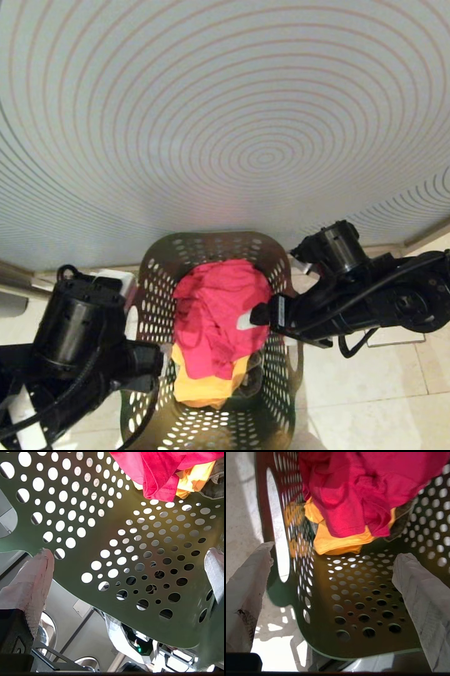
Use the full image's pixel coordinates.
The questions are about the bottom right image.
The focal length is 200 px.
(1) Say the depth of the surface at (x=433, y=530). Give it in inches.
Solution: 15.2 inches.
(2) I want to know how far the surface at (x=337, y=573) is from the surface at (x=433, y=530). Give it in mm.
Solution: 194 millimeters.
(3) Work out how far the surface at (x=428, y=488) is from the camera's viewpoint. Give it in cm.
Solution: 38.6 centimeters.
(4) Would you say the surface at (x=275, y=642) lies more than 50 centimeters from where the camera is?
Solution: Yep.
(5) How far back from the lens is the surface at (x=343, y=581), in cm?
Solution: 40.3 centimeters.
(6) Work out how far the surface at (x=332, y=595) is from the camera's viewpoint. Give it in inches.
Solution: 14.3 inches.
